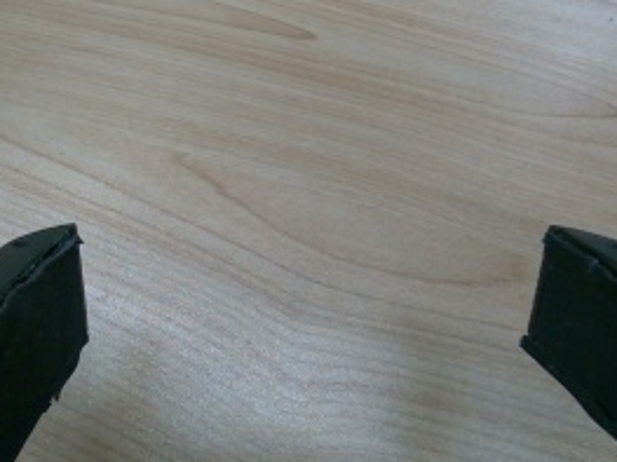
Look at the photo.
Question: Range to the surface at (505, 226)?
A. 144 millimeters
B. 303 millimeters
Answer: A

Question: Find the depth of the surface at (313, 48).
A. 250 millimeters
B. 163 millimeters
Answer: B

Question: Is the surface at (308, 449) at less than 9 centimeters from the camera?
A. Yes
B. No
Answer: B

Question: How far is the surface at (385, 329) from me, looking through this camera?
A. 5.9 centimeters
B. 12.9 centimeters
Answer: B

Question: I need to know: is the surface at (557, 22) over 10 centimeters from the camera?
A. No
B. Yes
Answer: B

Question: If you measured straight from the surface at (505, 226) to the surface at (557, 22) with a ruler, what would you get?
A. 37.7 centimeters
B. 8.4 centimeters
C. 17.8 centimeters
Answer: B

